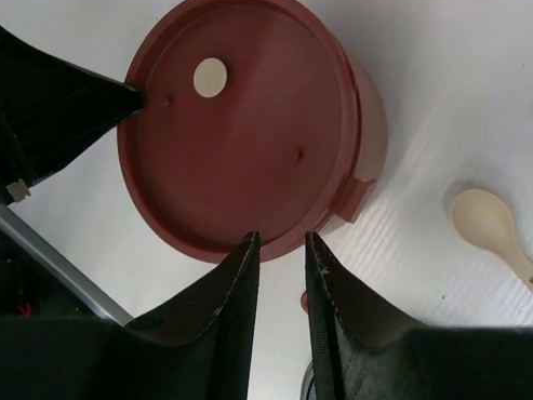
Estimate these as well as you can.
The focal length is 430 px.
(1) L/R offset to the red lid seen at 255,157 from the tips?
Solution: Left 0.6 inches
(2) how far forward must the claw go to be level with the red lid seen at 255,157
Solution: 2.9 inches
